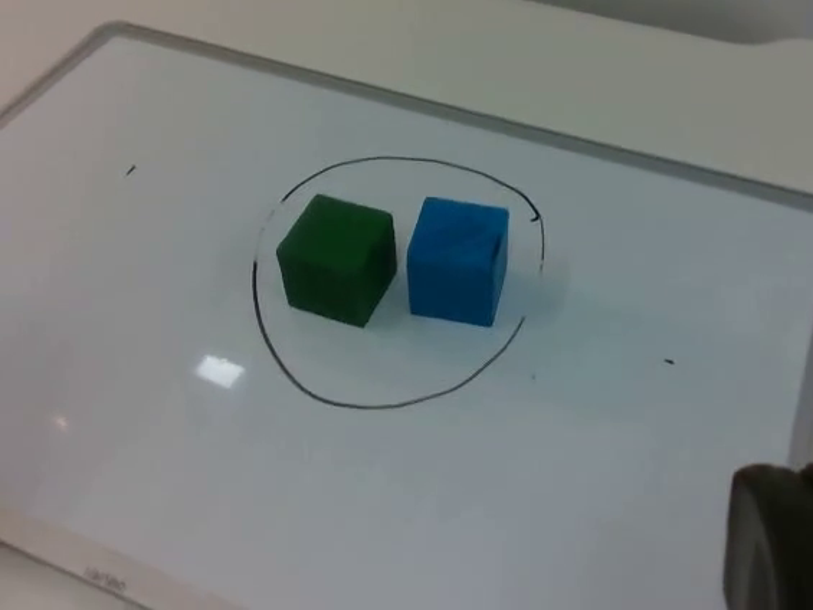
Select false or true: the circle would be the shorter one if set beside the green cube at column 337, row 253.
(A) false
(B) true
A
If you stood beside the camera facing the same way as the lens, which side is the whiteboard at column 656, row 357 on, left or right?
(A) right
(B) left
A
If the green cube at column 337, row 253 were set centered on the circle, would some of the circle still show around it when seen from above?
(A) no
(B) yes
B
